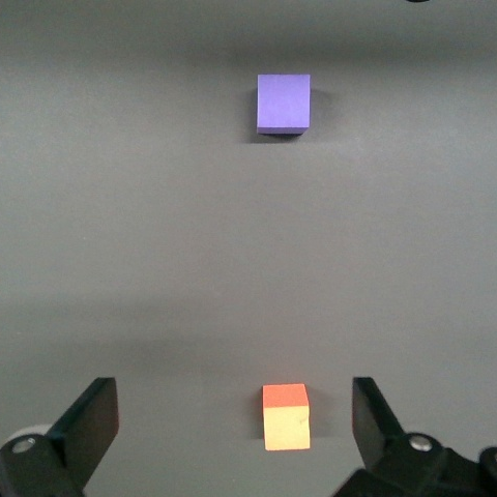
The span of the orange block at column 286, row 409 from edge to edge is 6.0 cm.
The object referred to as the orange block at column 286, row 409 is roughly 8.4 cm long.
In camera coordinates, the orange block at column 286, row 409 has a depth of 52.7 cm.
